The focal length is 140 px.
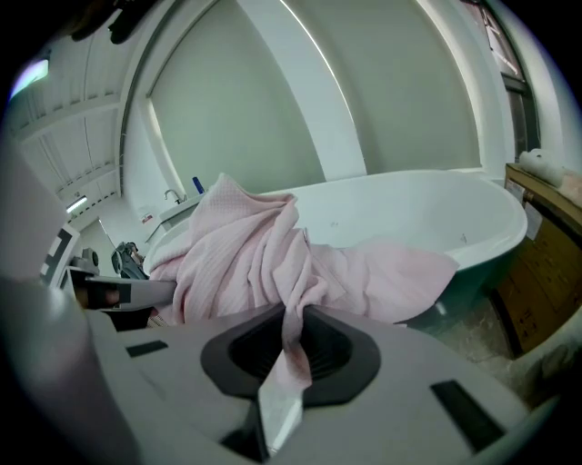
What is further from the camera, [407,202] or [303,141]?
[303,141]

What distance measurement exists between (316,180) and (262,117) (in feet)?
1.796

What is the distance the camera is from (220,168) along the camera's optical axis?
103.8 cm

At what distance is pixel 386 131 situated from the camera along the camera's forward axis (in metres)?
0.548

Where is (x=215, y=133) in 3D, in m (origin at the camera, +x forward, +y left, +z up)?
(0.872, 0.629, 0.838)

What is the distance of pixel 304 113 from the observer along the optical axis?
0.532 meters

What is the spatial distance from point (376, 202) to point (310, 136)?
532mm

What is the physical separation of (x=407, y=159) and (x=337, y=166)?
43.2 centimetres

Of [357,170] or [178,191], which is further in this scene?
[178,191]

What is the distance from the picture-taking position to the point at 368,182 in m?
0.562

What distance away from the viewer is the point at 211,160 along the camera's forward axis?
1.022 m

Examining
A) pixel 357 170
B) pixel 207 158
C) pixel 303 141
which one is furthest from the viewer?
pixel 207 158

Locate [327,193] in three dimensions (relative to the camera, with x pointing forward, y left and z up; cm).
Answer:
(66.9, -17.7, 22.1)

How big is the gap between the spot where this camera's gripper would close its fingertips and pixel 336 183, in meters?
0.660

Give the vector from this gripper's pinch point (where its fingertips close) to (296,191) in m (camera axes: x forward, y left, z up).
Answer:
(0.637, -0.029, 0.311)

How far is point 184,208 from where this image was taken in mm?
760

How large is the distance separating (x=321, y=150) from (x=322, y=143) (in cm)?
3.6

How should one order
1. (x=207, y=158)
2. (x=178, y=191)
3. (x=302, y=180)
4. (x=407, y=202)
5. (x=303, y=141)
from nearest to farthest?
(x=407, y=202) < (x=303, y=141) < (x=302, y=180) < (x=207, y=158) < (x=178, y=191)

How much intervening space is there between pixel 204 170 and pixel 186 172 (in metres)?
0.338

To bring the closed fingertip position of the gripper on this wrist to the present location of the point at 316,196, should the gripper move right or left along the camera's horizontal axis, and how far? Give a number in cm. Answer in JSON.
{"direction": "right", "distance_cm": 13.2}

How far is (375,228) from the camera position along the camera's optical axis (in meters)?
0.604

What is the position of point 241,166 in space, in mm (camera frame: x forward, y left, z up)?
(963, 399, 550)

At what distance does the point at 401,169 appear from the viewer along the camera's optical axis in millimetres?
620

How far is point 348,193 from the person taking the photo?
621 millimetres

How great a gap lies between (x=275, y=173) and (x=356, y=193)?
1.882ft
